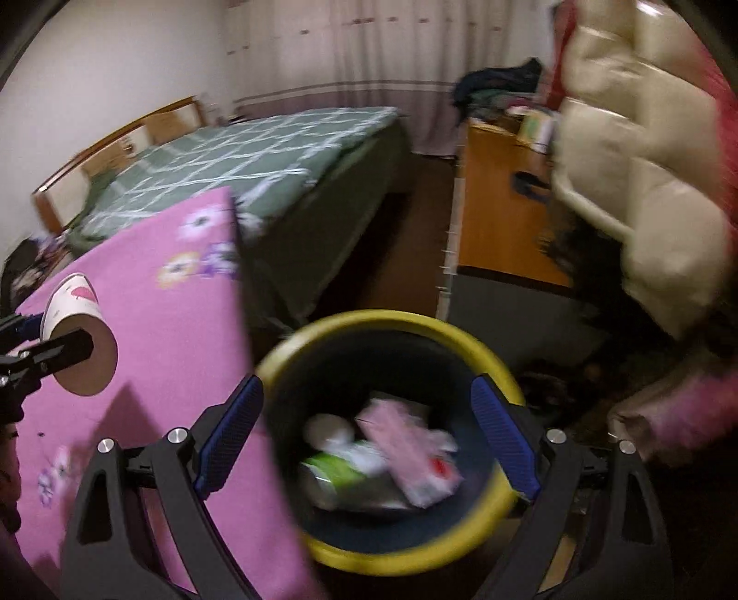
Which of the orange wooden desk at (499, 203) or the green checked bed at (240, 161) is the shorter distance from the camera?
the orange wooden desk

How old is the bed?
The photo can't tell me how old the bed is.

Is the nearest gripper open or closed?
The nearest gripper is open, with its two jaws apart.

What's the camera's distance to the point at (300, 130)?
approx. 1381 mm

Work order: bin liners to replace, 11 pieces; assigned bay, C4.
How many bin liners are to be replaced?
11 pieces

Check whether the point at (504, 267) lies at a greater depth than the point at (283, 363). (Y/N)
Y

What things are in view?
Bed, bin, paper cup, pink cloth, curtains, wooden furniture

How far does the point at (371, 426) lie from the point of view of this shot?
approx. 268 mm

